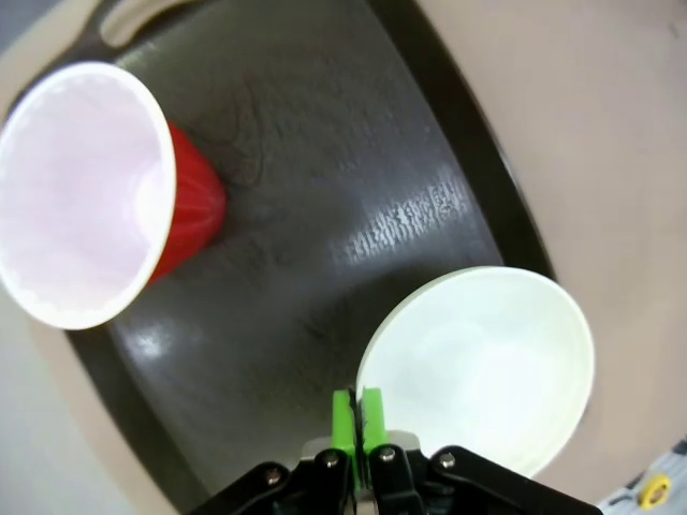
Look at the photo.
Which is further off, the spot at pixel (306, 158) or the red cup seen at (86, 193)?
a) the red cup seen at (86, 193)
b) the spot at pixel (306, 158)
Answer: b) the spot at pixel (306, 158)
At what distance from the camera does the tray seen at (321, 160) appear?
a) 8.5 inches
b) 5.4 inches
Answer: a) 8.5 inches
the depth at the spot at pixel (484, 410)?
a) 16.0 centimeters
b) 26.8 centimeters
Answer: a) 16.0 centimeters
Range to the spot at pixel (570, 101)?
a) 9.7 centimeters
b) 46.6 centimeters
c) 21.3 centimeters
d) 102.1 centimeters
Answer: c) 21.3 centimeters
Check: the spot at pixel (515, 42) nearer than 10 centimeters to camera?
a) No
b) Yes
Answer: a) No
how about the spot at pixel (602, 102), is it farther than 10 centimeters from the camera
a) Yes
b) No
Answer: a) Yes
